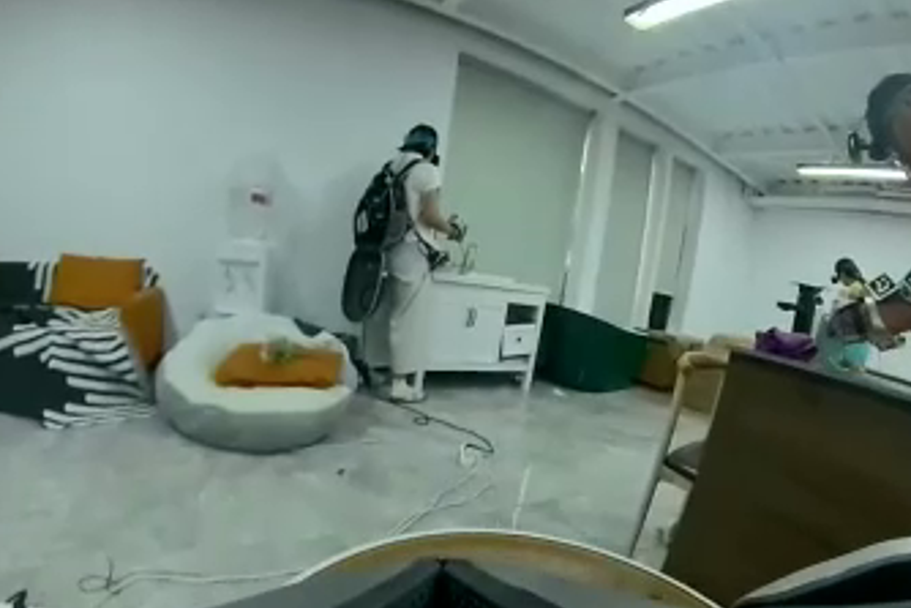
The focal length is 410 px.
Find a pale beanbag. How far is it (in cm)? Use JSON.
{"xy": [255, 423], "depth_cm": 150.5}
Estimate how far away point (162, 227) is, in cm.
209.6
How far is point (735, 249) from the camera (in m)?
4.60
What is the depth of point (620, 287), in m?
3.94
